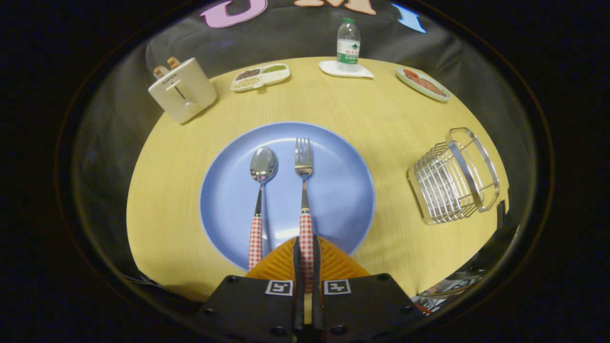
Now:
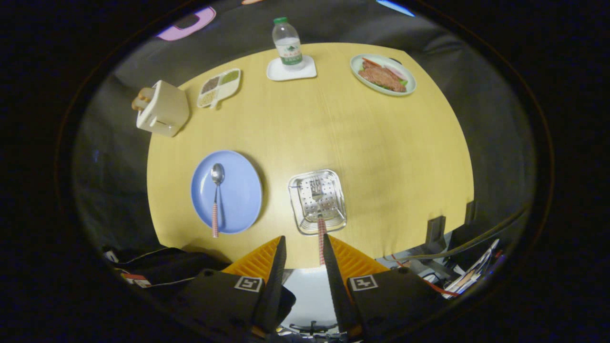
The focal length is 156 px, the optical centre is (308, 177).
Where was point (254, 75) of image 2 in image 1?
[302, 70]
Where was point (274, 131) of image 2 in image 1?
[352, 114]
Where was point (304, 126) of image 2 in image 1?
[385, 113]
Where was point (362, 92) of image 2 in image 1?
[417, 95]
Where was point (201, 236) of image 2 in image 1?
[209, 279]
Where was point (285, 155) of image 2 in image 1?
[377, 139]
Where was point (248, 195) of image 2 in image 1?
[332, 194]
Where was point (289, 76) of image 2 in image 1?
[345, 73]
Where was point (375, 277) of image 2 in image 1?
on the gripper
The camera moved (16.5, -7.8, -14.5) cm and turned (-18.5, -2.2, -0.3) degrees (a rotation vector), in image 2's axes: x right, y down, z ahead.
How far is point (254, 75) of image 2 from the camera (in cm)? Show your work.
Match in image 1: (302, 70)
Lens distortion: too large to triangulate
Estimated depth ≈ 36.1 cm
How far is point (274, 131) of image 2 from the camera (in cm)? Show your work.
Match in image 1: (352, 114)
Lens distortion: too large to triangulate
Estimated depth ≈ 33.7 cm
